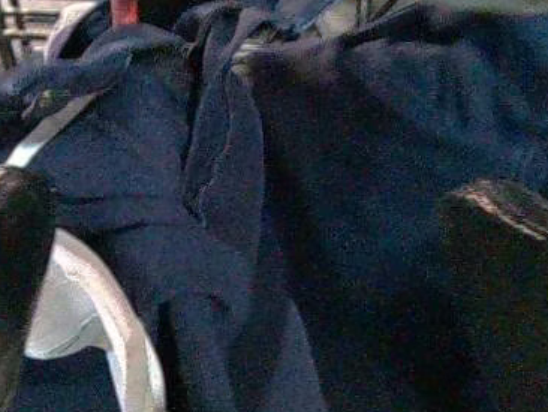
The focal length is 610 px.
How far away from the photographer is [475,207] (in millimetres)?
94

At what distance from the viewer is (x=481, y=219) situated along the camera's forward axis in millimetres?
93

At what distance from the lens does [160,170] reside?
5.74 inches

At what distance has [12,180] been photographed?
0.085m

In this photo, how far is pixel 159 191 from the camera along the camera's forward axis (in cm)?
14.3

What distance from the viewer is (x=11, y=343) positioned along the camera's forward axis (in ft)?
0.264

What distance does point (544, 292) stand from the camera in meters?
0.080

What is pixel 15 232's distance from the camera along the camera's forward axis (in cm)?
7.9
